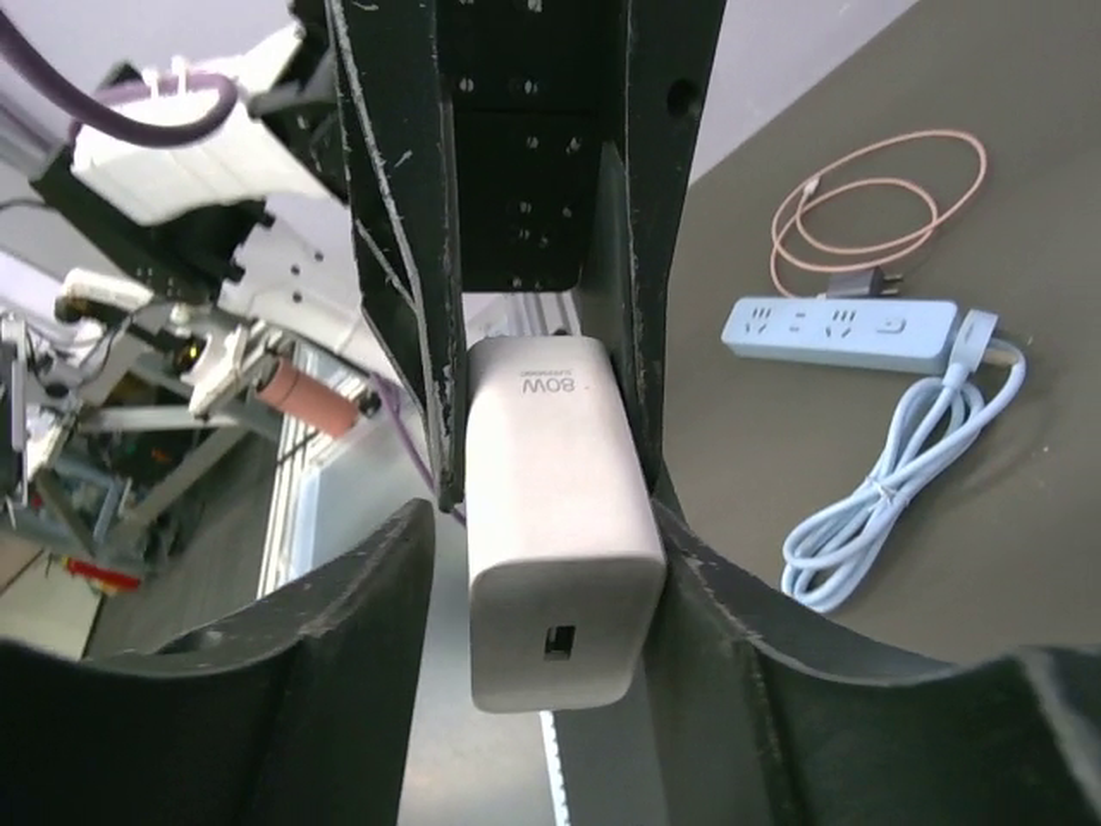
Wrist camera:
[request] So how far is the plug at x=559, y=551 from the strip at x=838, y=332? (Unit: cm)
[reply] 44.2 cm
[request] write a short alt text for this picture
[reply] a black robot gripper holds a white block-shaped item above a grey surface, with cables lying off to the side.
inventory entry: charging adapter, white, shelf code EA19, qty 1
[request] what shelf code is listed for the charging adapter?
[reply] the shelf code listed is EA19.
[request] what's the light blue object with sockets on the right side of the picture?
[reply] it's a power strip.
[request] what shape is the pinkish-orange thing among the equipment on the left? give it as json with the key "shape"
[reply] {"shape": "cylinder"}
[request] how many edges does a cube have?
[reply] 12 edges
[request] Find the true width of the plug at x=559, y=551. (Unit: cm)
[reply] 3.0 cm
